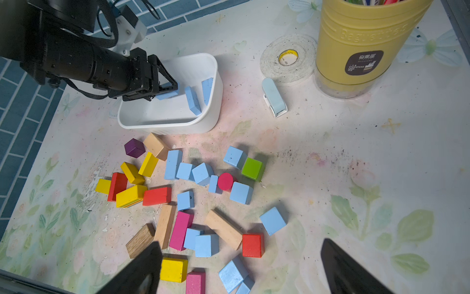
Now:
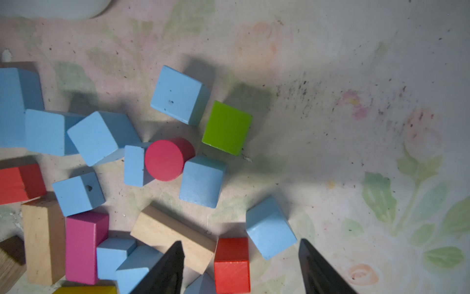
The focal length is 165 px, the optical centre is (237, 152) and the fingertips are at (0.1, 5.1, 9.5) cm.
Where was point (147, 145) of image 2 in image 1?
[219, 175]
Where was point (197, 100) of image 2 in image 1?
[241, 157]
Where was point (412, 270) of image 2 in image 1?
[386, 273]
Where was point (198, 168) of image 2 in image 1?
[240, 185]
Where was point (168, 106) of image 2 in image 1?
[229, 159]
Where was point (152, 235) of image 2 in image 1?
[213, 223]
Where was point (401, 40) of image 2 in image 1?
[336, 130]
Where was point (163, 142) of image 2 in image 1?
[226, 174]
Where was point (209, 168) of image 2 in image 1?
[244, 185]
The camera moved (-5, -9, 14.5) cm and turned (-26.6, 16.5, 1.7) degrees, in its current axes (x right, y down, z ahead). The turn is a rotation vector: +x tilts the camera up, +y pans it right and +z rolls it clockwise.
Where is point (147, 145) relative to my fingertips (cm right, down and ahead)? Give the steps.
Same point in image 1: (219, 175)
Lens distortion: small
Without the rotation = (219, 175) rotated by (26.6, -16.5, -1.7) degrees = (164, 96)
Parallax in y = 96 - 145 = -49 px
Pixels from centre = 96 - 152 = -56 px
Depth = (focal length * move down - pixels from centre * move ahead) / parallax = (165 * (-9) - (-56) * 14.5) / (-49) = (-1485 - (-812)) / (-49) = -673 / (-49) = 13.7 cm
Right of the camera = (x - centre x) * depth / focal length = (147 - 237) * 13.7 / 165 = -7.5 cm
Down from the camera = (y - centre y) * depth / focal length = (145 - 152) * 13.7 / 165 = -0.6 cm
From the fingertips = (right, down, depth) - fingertips = (-7.5, -0.6, 13.7) - (0.1, 5.1, 9.5) = (-7.6, -5.7, 4.2) cm
Between the fingers? no
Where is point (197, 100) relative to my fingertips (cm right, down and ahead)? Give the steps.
Same point in image 1: (241, 157)
Lens distortion: small, but non-square pixels can throw off triangulation
Estimated depth: about 12.1 cm
Right of the camera: about -2.9 cm
Down from the camera: about -3.6 cm
From the fingertips = (right, down, depth) - fingertips = (-2.9, -3.6, 12.1) - (0.1, 5.1, 9.5) = (-3.0, -8.7, 2.6) cm
Between the fingers? no
